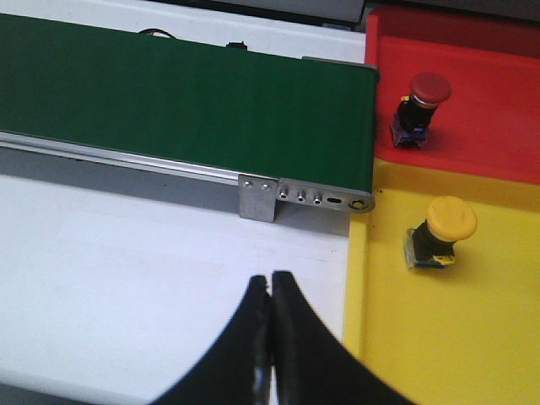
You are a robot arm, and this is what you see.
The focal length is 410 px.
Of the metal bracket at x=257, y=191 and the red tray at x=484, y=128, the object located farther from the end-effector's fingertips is the red tray.
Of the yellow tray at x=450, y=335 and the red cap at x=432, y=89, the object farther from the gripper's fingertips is the red cap.
